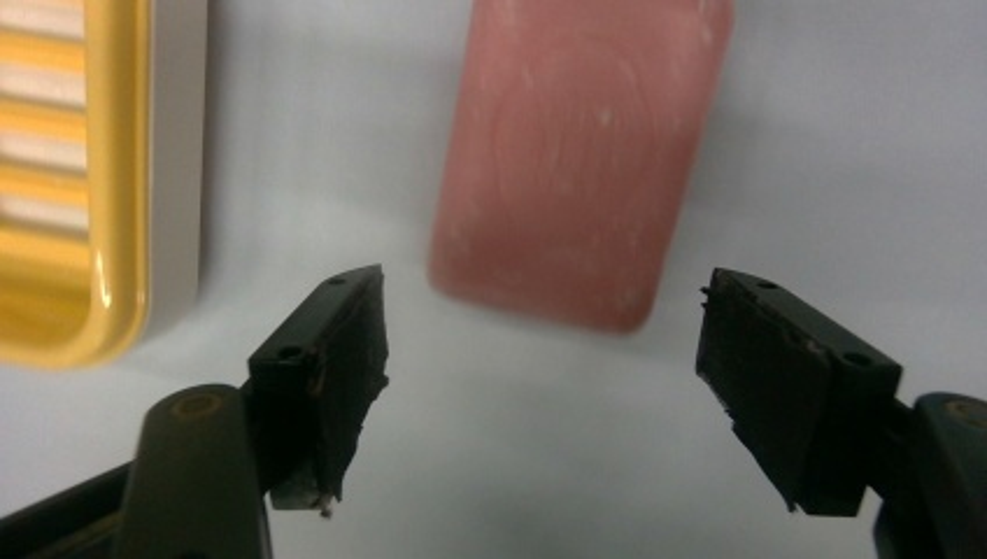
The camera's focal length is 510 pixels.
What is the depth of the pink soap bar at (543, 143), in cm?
10.7
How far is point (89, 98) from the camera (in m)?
0.103
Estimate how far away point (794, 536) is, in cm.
14.8
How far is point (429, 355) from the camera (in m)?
0.148
